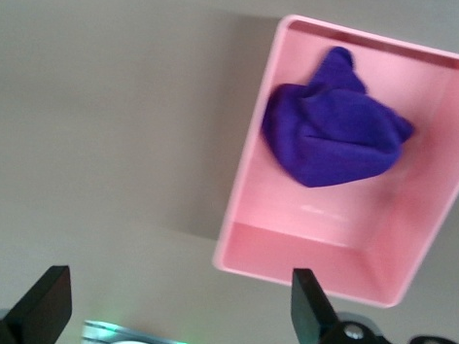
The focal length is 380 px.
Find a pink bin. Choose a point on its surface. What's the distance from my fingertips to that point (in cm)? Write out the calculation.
Where the fingertips would meet: pixel (185, 276), depth ~ 16.4 cm
Pink bin: pixel (365, 234), depth ~ 55.9 cm
Ahead = object depth - fingertip depth = 55.9 - 16.4 = 39.5 cm
Right of the fingertips ~ 24.1 cm
Down from the fingertips ~ 8.2 cm
Distance = sqrt(ahead**2 + right**2 + down**2) = sqrt(39.5**2 + 24.1**2 + 8.2**2) = 47.0 cm
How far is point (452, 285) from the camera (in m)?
0.579
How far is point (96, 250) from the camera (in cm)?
61.8
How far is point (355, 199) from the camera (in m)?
0.539
